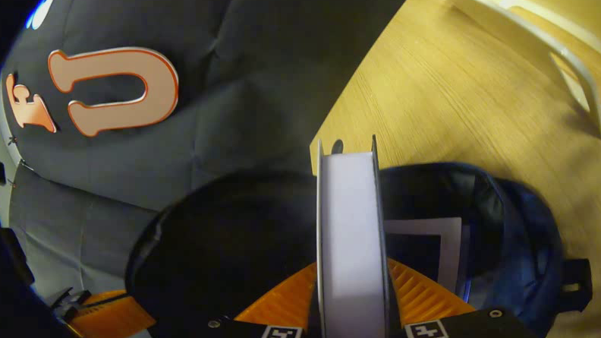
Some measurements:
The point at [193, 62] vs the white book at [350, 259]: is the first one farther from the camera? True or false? True
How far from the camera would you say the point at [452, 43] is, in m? 0.266 m
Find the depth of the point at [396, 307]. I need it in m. 0.086 m
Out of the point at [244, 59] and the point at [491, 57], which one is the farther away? The point at [244, 59]
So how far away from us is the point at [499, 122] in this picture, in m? 0.206 m
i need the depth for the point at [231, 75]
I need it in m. 0.462 m
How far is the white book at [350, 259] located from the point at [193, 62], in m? 0.461 m
